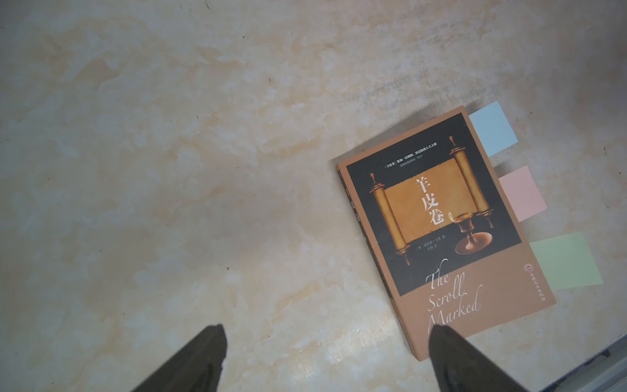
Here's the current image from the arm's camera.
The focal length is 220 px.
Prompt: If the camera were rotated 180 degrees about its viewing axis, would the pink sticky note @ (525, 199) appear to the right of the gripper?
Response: No.

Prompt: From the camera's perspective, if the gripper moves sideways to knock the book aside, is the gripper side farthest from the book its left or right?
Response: Left.

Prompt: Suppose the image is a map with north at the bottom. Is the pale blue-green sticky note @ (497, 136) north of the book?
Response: No.

